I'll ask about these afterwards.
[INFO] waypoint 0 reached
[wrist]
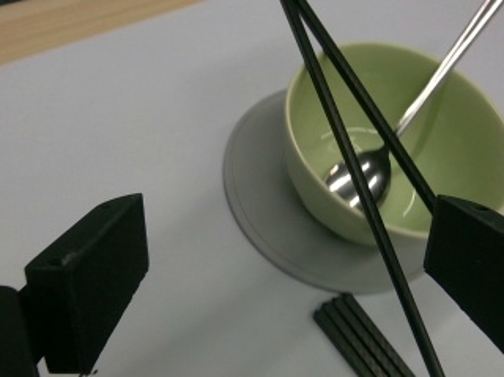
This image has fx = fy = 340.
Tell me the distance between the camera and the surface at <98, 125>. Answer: roughly 23.2 cm
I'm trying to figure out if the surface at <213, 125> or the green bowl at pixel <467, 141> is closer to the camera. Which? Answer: the green bowl at pixel <467, 141>
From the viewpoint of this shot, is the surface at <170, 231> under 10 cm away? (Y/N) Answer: N
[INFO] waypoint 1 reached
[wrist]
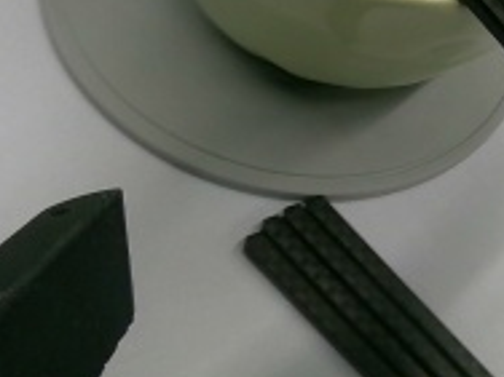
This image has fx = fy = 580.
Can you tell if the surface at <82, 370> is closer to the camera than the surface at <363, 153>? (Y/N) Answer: Y
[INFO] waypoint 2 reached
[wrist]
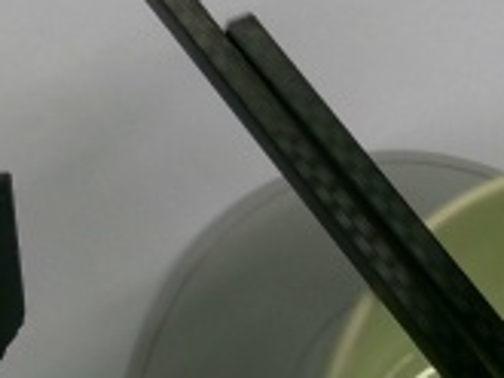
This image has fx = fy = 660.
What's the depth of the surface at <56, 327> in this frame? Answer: roughly 16.3 cm
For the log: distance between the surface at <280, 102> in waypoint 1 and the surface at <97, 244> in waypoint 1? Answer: roughly 9.3 cm
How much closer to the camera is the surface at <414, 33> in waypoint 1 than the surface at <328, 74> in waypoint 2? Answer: 8.7 cm
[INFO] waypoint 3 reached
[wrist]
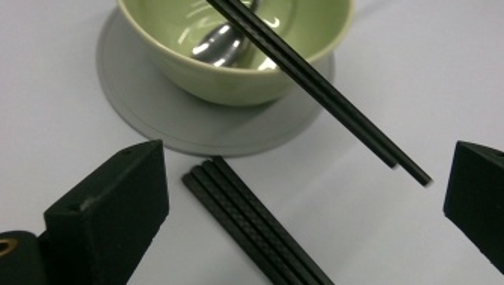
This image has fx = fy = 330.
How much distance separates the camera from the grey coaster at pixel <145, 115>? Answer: roughly 19.9 cm
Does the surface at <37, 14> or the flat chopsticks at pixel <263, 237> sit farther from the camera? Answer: the surface at <37, 14>
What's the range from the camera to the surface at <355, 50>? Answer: roughly 24.5 cm
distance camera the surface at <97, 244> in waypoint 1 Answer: roughly 8.4 cm
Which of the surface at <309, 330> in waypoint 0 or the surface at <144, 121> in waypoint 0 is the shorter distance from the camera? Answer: the surface at <309, 330> in waypoint 0
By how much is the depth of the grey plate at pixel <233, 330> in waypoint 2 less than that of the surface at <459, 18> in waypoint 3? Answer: 10.7 cm
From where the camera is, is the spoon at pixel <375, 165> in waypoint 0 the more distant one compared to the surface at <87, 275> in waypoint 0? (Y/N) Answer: Y
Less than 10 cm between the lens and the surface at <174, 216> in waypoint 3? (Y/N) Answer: N
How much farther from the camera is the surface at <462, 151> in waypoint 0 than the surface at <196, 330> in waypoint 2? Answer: 3.5 cm
